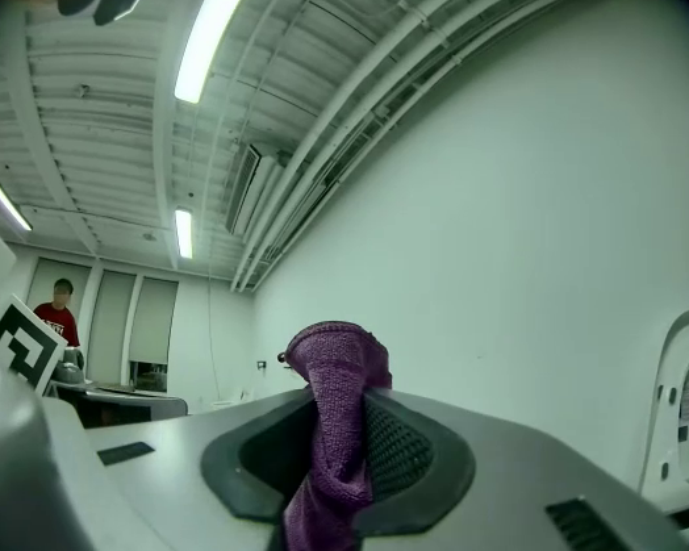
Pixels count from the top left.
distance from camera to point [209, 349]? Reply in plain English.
It's roughly 318.0 cm from the lens.
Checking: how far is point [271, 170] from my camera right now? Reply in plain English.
Approximately 170.6 cm.
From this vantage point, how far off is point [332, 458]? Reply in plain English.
It's roughly 7.1 cm from the lens.
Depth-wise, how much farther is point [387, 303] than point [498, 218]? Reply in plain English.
Around 43.1 cm deeper.
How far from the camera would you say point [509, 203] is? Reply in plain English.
Estimated at 69.0 cm.
